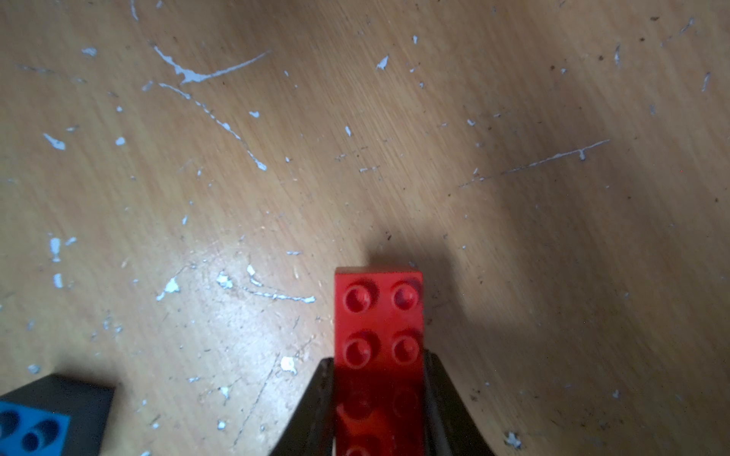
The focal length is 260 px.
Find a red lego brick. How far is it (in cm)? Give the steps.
Pixel: (378, 300)
Opposite edges: (334, 361), (422, 361)
Apparent size = 422 - 334 = 88 px
Real size ~ 2.9 cm
Distance = focal length * real size / apparent size = 260 * 2.9 / 88 = 8.6 cm
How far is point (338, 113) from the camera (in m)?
0.129
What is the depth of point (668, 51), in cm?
13.5
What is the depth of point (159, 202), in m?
0.125
